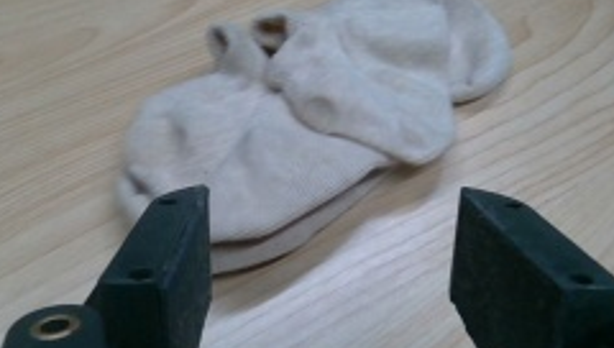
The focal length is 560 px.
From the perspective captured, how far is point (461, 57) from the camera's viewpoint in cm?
24.7

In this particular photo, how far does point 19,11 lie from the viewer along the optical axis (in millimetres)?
252

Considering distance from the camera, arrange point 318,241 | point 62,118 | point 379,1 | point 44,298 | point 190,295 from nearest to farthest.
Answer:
point 190,295, point 44,298, point 318,241, point 62,118, point 379,1

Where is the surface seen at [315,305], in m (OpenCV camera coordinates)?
(0.003, 0.039, 0.164)

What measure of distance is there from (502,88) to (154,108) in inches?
5.79

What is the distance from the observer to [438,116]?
21.0 cm

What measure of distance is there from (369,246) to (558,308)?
0.111 meters

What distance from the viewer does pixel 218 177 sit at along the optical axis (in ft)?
0.544

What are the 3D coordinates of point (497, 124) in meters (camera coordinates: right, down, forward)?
(0.076, -0.020, 0.228)

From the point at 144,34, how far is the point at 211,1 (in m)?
0.041

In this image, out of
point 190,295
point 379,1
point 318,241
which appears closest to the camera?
point 190,295

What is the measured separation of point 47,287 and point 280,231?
7.1cm

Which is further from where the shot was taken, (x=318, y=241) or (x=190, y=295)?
(x=318, y=241)

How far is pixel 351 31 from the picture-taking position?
0.225m

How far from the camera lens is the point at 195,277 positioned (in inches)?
3.50

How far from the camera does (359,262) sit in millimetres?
177

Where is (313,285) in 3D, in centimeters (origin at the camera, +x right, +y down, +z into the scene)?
(0.2, 3.4, 16.9)

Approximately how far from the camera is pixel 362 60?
0.721 feet

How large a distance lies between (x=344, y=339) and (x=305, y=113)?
7.7 centimetres

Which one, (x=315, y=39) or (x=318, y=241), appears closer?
(x=318, y=241)

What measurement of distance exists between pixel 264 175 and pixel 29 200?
0.082 metres

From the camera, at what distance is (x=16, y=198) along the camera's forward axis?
7.11 inches

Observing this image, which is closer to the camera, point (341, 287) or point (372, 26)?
point (341, 287)
